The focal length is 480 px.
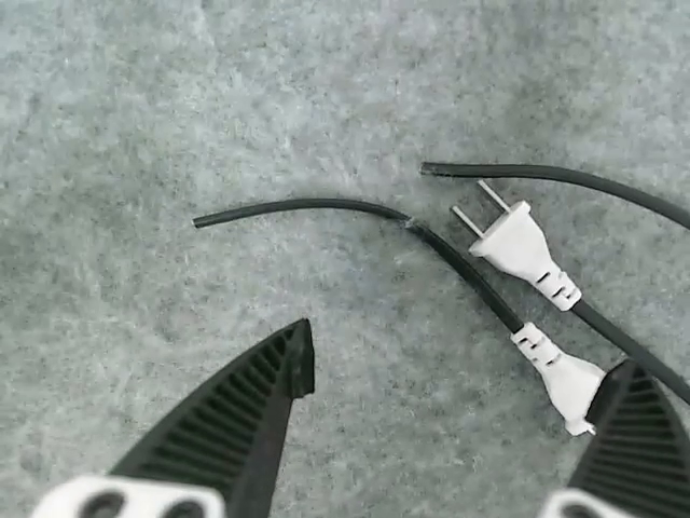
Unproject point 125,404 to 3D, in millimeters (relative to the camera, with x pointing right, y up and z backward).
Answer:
(-78, -49, -166)

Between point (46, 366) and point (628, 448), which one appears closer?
point (628, 448)

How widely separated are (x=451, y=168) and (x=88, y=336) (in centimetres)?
13.8

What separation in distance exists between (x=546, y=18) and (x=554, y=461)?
16.1cm

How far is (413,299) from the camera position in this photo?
0.569 feet

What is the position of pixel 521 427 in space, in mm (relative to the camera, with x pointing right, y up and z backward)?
(60, -60, -175)

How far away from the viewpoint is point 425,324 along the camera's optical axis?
0.174 metres

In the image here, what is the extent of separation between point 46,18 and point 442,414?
195mm

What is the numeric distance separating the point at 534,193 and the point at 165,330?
140mm

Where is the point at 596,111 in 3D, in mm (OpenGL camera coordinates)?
(89, 54, -180)

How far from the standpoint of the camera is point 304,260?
17.1cm

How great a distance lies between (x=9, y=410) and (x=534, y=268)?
184 millimetres

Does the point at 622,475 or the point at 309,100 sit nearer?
the point at 622,475

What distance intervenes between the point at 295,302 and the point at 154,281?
0.049 meters

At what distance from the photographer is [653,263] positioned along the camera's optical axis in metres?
0.180

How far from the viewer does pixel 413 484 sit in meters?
0.172

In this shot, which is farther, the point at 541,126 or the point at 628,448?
the point at 541,126

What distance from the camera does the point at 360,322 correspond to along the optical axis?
172mm

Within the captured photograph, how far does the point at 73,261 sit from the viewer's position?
166mm

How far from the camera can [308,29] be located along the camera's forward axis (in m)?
0.174

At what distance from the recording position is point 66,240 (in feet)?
0.544
